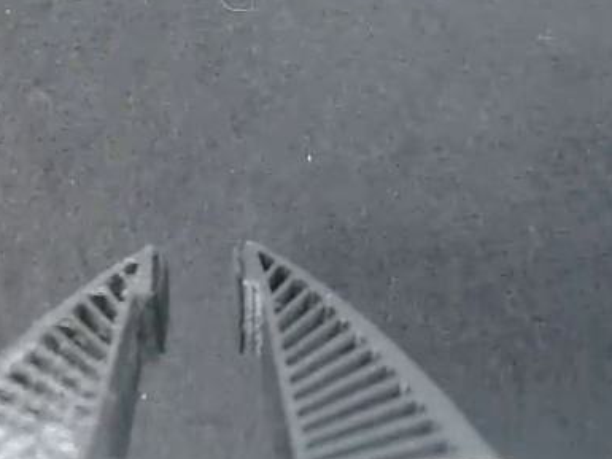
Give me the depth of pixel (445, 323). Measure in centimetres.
18.1

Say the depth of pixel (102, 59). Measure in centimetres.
20.8

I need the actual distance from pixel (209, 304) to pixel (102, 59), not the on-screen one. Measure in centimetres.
8.3

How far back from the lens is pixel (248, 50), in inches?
8.3

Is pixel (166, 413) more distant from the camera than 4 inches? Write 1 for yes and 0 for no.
1

